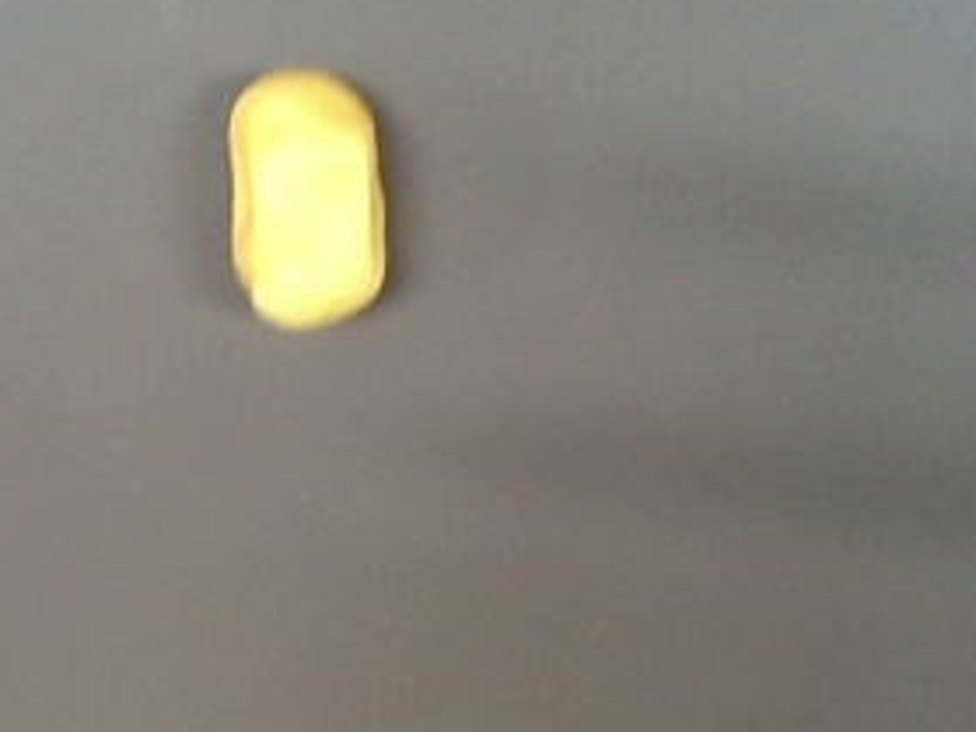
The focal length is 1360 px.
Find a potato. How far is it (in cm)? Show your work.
Pixel: (309, 197)
Opposite edges: (309, 68), (309, 330)
Size in the image = 330 - 68 = 262 px
Real size ≈ 9.5 cm
Depth = focal length · real size / size in the image = 1360 · 9.5 / 262 = 49.3 cm
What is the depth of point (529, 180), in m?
0.520
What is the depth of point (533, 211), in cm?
52.5
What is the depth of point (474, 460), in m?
0.561
